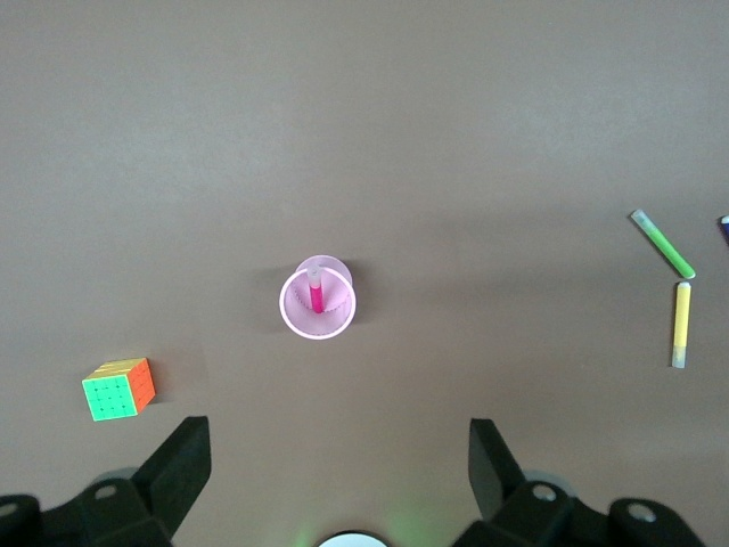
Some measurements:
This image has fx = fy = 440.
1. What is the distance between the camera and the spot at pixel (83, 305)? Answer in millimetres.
615mm
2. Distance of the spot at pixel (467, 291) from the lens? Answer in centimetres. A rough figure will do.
63cm
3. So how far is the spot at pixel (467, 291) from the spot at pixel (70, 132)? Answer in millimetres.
570mm
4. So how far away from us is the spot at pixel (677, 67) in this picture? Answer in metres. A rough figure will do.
0.58m
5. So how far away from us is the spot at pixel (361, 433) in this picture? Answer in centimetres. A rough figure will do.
67cm
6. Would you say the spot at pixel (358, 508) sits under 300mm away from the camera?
no
